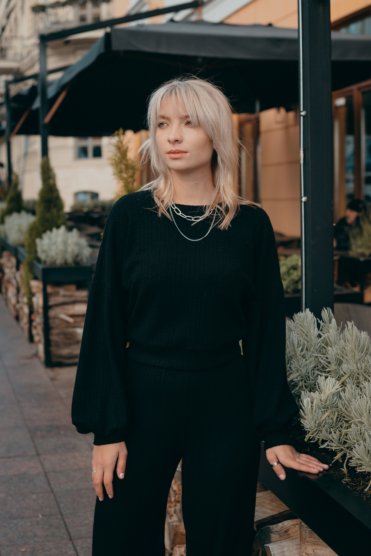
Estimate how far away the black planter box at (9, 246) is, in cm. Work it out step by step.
Opposite edges: (2, 236), (16, 257)
Real size ≈ 43.4 cm
Size in pixels = sqrt((16 - 2)^2 + (257 - 236)^2) = 25 px
Focal length ≈ 580 px
Depth = focal length * real size / size in pixels = 580 * 43.4 / 25 = 1006.9 cm
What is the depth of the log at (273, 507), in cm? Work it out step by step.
Opposite edges: (254, 521), (289, 508)
Real size ≈ 13.4 cm
Size in pixels = sqrt((289 - 254)^2 + (521 - 508)^2) = 37 px
Depth = focal length * real size / size in pixels = 580 * 13.4 / 37 = 210.1 cm
